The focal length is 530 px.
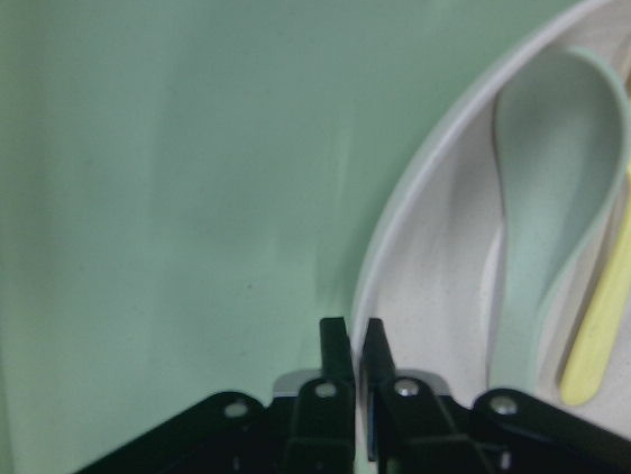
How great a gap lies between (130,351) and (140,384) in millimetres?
13

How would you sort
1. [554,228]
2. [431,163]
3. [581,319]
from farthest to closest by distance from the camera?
[581,319]
[554,228]
[431,163]

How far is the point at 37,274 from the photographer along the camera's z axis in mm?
135

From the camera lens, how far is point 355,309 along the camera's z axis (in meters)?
0.169

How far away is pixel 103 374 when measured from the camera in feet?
0.502

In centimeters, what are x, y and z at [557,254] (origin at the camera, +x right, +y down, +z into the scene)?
(10.0, 0.7, 21.7)

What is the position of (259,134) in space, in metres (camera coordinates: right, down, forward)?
(-0.015, -0.028, 0.144)

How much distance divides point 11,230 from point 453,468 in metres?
0.113

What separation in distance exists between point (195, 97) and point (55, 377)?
87mm

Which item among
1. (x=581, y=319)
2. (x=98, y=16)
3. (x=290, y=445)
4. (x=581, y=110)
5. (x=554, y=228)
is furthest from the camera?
(x=581, y=319)

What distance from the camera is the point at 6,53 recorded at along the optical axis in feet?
0.375

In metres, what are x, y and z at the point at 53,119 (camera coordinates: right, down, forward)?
(-0.062, -0.028, 0.123)

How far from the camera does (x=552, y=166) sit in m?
0.199

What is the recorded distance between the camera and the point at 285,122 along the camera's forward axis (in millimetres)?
146

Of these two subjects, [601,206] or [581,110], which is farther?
[601,206]

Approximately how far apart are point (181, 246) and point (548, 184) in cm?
14.0

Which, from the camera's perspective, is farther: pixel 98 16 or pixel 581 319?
pixel 581 319

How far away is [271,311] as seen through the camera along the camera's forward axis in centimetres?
17.0

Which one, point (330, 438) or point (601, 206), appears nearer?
point (330, 438)

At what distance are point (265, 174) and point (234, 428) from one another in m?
0.072

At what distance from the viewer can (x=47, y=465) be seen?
0.515 ft

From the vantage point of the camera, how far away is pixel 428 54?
15.9 centimetres

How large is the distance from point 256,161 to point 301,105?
0.020 m
